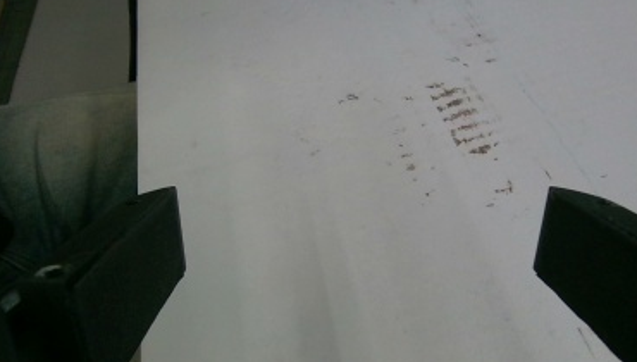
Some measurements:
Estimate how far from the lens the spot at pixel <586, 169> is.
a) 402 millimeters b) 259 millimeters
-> b)
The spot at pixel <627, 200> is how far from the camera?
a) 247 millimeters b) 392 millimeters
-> a)
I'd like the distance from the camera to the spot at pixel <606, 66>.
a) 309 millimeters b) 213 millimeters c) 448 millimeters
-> a)
